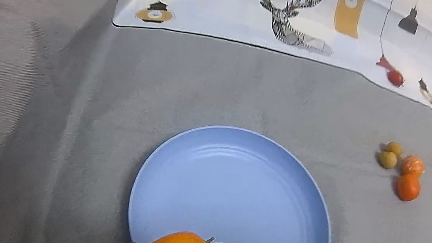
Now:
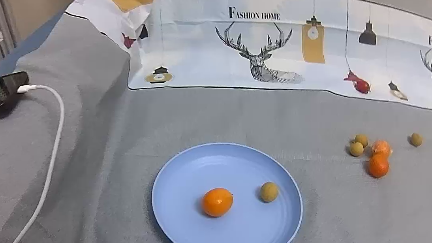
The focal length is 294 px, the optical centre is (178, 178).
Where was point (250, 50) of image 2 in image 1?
[274, 2]
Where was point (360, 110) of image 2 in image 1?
[393, 108]
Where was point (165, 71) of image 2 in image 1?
[163, 8]
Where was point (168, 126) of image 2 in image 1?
[160, 85]
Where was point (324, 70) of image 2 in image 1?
[355, 47]
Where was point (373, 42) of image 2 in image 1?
[413, 31]
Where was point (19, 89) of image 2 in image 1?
out of view
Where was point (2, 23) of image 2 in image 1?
out of view
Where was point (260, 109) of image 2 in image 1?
[282, 81]
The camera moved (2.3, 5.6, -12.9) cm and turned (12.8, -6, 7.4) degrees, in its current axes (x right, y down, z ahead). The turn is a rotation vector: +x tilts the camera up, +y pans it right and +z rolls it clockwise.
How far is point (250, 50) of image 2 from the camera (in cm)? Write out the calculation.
In image 1: (274, 2)
Lens distortion: too large to triangulate
Depth: about 64.1 cm
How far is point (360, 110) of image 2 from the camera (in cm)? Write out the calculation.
In image 1: (393, 108)
Lens distortion: too large to triangulate
Depth: about 51.6 cm
